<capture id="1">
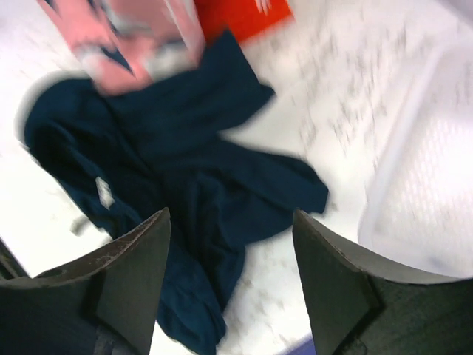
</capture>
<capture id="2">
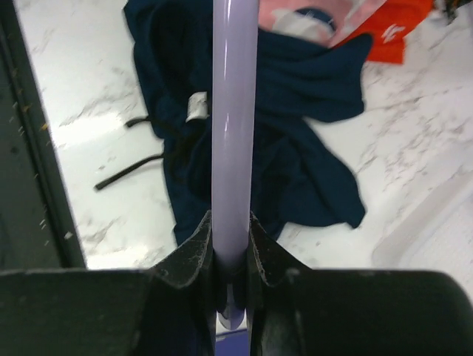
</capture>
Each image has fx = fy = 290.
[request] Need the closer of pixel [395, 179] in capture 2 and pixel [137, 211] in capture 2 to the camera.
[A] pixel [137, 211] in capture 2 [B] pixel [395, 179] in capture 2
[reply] [A] pixel [137, 211] in capture 2
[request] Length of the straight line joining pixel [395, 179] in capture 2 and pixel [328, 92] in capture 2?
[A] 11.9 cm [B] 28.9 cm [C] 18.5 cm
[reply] [C] 18.5 cm
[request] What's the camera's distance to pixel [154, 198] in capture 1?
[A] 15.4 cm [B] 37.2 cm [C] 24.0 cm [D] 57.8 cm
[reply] [B] 37.2 cm
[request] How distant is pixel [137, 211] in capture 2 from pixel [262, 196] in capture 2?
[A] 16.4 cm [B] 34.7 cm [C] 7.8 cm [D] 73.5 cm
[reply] [A] 16.4 cm
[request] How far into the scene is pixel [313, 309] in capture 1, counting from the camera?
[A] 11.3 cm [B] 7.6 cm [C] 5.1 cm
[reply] [A] 11.3 cm
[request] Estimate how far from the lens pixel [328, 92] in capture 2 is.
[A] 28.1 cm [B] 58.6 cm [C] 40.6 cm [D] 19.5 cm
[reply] [C] 40.6 cm
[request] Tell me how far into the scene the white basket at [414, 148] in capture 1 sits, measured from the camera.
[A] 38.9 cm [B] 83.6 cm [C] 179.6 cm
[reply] [A] 38.9 cm
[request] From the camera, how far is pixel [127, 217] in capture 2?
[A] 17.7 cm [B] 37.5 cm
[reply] [B] 37.5 cm
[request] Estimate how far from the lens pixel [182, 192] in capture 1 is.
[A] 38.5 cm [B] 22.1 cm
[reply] [A] 38.5 cm
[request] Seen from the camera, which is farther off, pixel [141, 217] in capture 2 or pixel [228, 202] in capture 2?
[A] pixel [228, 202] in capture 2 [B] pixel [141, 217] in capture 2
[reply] [B] pixel [141, 217] in capture 2
